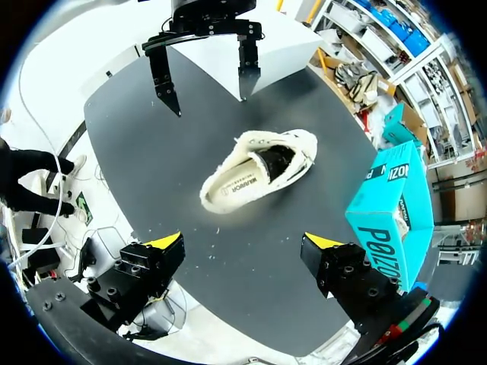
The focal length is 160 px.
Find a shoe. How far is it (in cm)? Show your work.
Pixel: (266, 161)
Endpoints: (242, 135), (269, 193)
Span in pixels = sqrt((269 - 242)^2 + (193 - 135)^2) = 64 px
Real span: about 9.7 cm
Distance = focal length * real span / span in pixels = 160 * 9.7 / 64 = 24.2 cm
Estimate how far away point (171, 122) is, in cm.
32.2
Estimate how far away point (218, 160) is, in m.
0.33
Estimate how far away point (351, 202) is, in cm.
35.5
